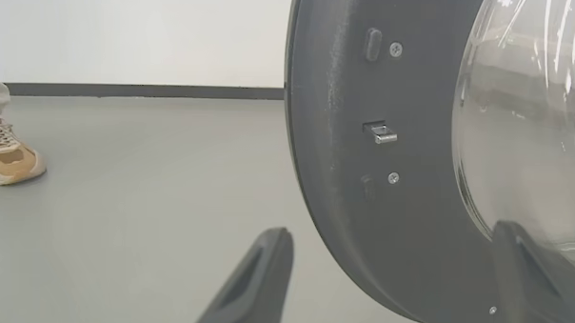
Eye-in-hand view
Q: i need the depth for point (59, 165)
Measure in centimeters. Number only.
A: 122.5
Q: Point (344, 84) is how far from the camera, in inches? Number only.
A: 10.2
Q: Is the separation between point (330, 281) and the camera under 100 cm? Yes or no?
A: Yes.
